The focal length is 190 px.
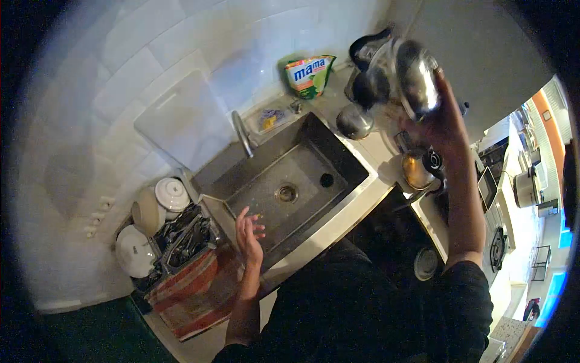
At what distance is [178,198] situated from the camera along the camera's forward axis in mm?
567

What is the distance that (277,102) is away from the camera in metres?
0.669

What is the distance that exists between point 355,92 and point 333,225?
441mm

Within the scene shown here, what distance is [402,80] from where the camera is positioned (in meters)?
0.207

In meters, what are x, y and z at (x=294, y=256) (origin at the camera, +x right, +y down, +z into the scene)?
(0.005, 0.240, 0.605)

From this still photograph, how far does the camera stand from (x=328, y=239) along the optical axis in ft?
2.037

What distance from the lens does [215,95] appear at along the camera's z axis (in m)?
0.509

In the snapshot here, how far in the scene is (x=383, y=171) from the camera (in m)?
0.663

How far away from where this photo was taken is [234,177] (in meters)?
0.766

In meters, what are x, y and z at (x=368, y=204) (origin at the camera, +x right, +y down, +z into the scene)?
(0.278, 0.065, 0.640)

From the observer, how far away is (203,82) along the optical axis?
43.8 centimetres

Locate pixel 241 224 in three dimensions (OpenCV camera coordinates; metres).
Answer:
(-0.144, 0.107, 0.504)

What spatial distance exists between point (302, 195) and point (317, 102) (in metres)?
0.426

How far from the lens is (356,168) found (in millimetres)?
872
